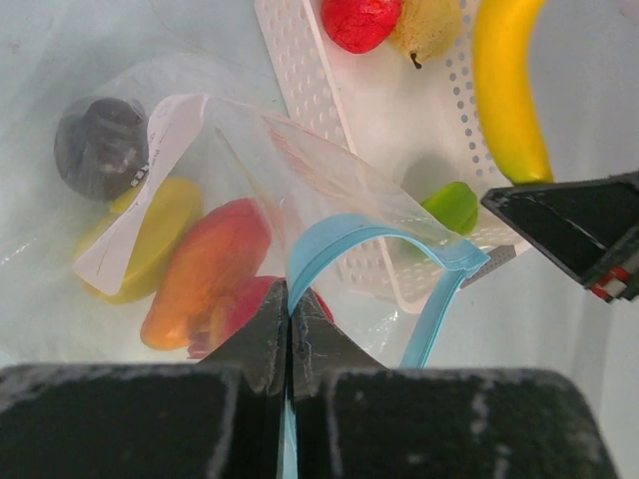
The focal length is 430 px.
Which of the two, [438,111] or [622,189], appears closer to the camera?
[622,189]

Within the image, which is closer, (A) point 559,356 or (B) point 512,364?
(B) point 512,364

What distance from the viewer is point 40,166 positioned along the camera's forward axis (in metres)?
0.28

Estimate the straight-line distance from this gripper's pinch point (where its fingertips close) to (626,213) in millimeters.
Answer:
215

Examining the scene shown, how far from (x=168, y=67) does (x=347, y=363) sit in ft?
1.02

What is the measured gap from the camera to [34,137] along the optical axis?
0.903ft

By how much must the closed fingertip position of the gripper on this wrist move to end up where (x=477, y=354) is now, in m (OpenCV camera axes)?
(0.185, 0.109, 0.337)

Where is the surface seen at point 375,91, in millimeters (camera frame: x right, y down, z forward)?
(55, -145, 423)

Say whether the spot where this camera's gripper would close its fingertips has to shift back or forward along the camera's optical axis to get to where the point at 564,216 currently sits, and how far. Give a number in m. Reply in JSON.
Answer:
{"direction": "forward", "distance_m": 0.123}

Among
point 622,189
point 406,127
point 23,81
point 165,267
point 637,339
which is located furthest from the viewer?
point 637,339

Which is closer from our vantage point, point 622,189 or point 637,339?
point 622,189

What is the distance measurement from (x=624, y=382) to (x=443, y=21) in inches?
22.90

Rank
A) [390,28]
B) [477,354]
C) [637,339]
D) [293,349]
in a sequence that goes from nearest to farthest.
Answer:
[293,349] → [390,28] → [477,354] → [637,339]

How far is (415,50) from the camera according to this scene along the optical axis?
1.288 feet

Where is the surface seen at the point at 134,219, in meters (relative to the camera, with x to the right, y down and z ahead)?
(-0.082, -0.009, 0.185)

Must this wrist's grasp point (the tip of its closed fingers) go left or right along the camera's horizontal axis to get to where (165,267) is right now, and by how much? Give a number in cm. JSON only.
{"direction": "left", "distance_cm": 5.9}

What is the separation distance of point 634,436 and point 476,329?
38.0 centimetres

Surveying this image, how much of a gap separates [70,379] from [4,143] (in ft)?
1.01

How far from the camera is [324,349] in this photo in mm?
88

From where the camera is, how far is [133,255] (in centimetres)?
18.5

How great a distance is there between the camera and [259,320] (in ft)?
0.35

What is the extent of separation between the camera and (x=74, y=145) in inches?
10.07

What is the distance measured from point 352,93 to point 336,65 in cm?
2.9

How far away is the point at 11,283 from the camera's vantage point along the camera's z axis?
0.27 m

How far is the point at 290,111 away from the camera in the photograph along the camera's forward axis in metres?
0.37

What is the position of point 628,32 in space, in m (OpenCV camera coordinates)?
(0.477, -0.321, 0.686)

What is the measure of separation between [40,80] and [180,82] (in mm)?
95
